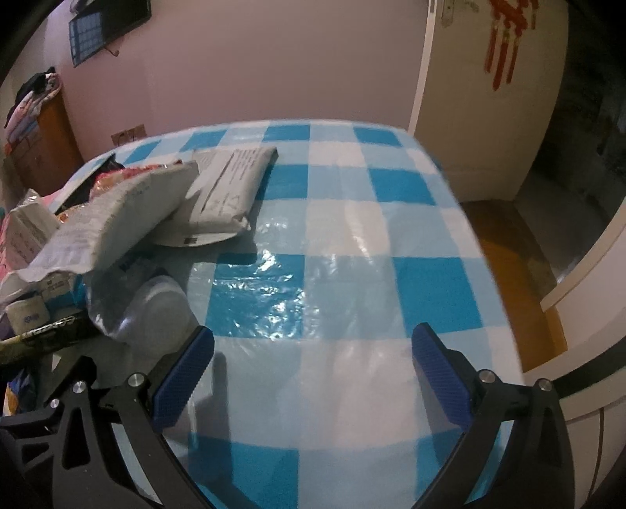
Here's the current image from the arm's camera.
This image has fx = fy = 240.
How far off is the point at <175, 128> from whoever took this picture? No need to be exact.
1129 mm
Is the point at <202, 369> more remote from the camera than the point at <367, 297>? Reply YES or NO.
NO
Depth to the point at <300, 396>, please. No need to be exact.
104 mm
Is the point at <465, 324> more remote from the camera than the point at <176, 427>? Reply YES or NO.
YES
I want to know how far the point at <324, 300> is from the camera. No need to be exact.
137 mm
